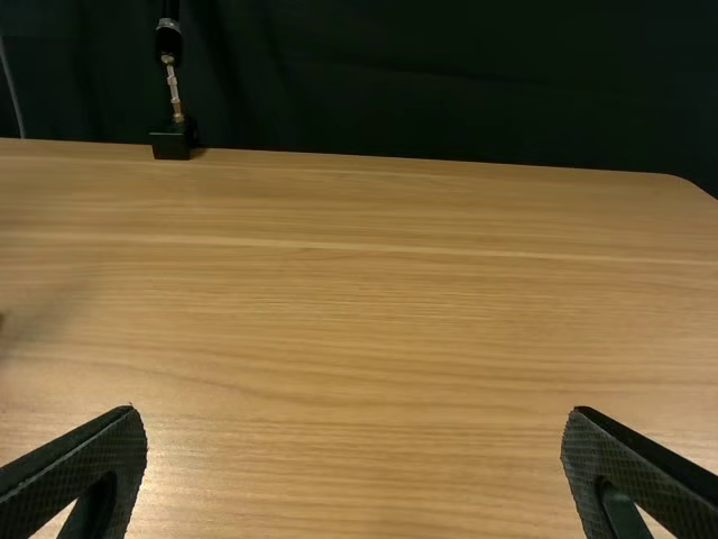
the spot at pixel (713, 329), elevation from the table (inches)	0.0
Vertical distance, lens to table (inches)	9.0
